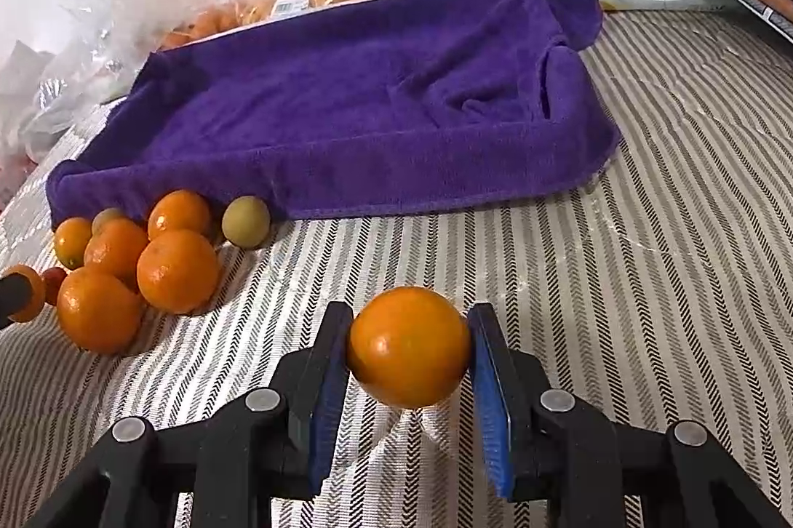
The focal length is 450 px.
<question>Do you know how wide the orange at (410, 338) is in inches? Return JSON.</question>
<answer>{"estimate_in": 1.1}</answer>
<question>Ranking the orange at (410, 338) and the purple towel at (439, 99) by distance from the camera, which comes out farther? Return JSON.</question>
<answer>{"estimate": "purple towel"}</answer>
